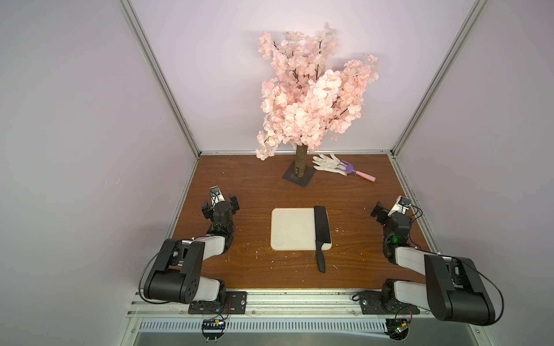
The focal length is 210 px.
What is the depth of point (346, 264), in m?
0.85
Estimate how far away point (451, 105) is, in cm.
99.4
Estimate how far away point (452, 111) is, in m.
1.01
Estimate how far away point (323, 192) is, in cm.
106.9
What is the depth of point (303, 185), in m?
1.09
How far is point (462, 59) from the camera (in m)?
0.82
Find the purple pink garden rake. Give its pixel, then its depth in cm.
(350, 169), 113.6 cm
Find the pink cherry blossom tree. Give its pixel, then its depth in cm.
(305, 101), 61.7 cm
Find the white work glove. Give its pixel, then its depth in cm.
(321, 161), 118.7 cm
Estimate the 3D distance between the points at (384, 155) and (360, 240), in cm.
56.9
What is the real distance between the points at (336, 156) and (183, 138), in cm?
86.4
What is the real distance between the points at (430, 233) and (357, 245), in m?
0.37
